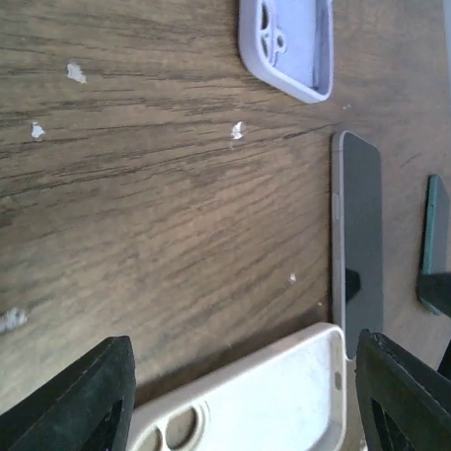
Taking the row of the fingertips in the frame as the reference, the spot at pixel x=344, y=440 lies below it.
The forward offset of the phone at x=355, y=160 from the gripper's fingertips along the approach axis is 18 cm.
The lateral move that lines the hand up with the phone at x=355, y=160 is 8 cm to the right.
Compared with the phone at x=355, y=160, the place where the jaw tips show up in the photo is lower.
